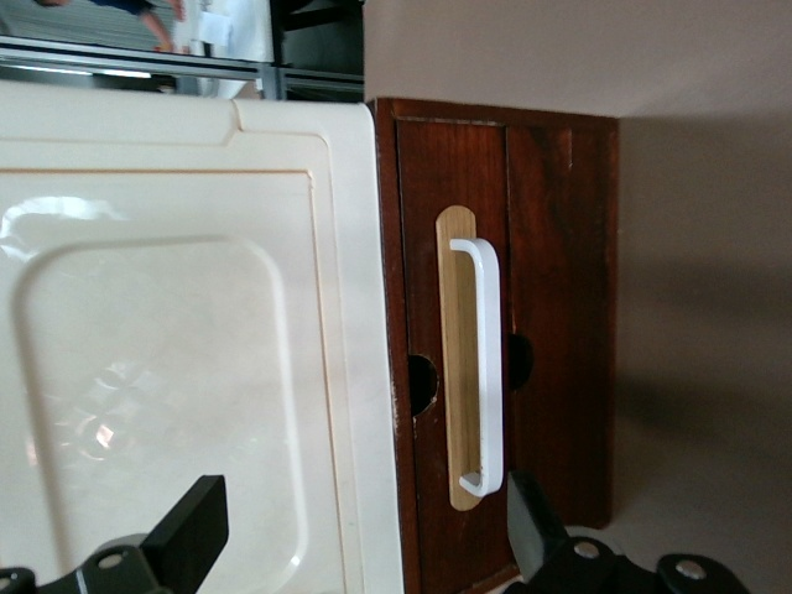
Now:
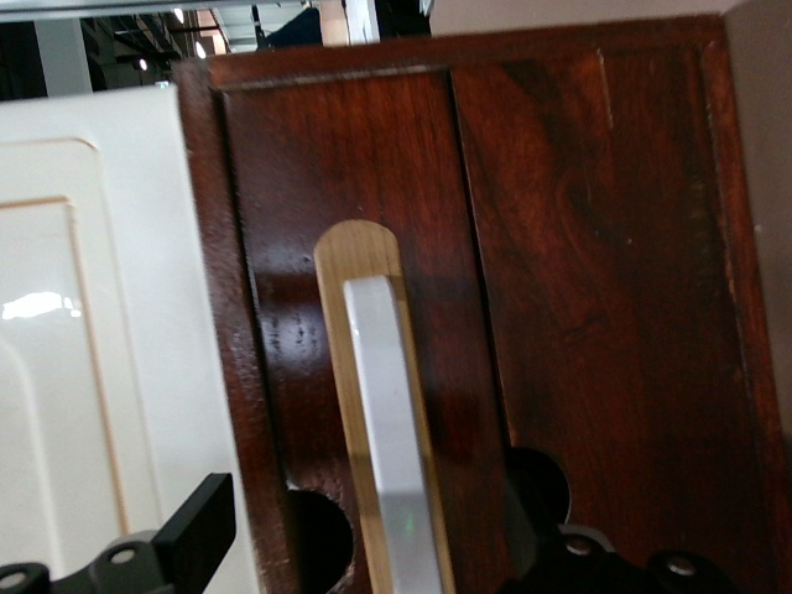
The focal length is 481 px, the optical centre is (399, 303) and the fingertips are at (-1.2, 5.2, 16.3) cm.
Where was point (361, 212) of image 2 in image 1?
[459, 201]
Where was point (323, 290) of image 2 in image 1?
[439, 243]
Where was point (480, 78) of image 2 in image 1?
[519, 134]
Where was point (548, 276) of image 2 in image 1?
[536, 246]
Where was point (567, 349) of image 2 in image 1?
[541, 284]
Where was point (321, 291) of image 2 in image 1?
[438, 244]
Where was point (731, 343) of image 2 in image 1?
[603, 287]
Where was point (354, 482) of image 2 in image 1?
[443, 351]
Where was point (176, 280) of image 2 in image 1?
[364, 229]
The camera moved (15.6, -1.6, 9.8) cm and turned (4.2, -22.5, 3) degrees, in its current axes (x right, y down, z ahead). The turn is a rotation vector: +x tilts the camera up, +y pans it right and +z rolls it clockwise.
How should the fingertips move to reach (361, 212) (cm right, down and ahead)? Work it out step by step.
Match in image 1: (459, 201)
Lens distortion: small
Without the rotation = (459, 201) rotated by (-4.2, 22.5, -3) degrees = (664, 218)
Parallax in x = 664 - 361 = 303 px
Pixels from centre = 664 - 399 = 265 px
Depth = (focal length * move right - pixels from centre * move ahead) / parallax = (481 * 15.6 - 265 * 9.8) / 303 = (7503.6 - 2597) / 303 = 4906.6 / 303 = 16.2 cm
Right of the camera = (x - centre x) * depth / focal length = (361 - 399) * 16.2 / 481 = -1.3 cm
Down from the camera = (y - centre y) * depth / focal length = (212 - 303) * 16.2 / 481 = -3.1 cm
From the fingertips = (right, down, depth) - fingertips = (-1.3, -3.1, 16.2) - (-1.2, 5.2, 16.3) = (-0.1, -8.3, -0.1) cm
If I closed now, would that point be between the fingertips? no
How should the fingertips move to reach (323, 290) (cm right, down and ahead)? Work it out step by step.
Match in image 1: (439, 243)
Lens distortion: small
Without the rotation = (439, 243) rotated by (-4.2, 22.5, -3) degrees = (643, 266)
Parallax in x = 643 - 323 = 320 px
Pixels from centre = 643 - 399 = 244 px
Depth = (focal length * move right - pixels from centre * move ahead) / parallax = (481 * 15.6 - 244 * 9.8) / 320 = (7503.6 - 2391.2) / 320 = 5112.4 / 320 = 16.0 cm
Right of the camera = (x - centre x) * depth / focal length = (323 - 399) * 16.0 / 481 = -2.5 cm
Down from the camera = (y - centre y) * depth / focal length = (290 - 303) * 16.0 / 481 = -0.4 cm
From the fingertips = (right, down, depth) - fingertips = (-2.5, -0.4, 16.0) - (-1.2, 5.2, 16.3) = (-1.3, -5.6, -0.3) cm
If I closed now, would that point be between the fingertips? no
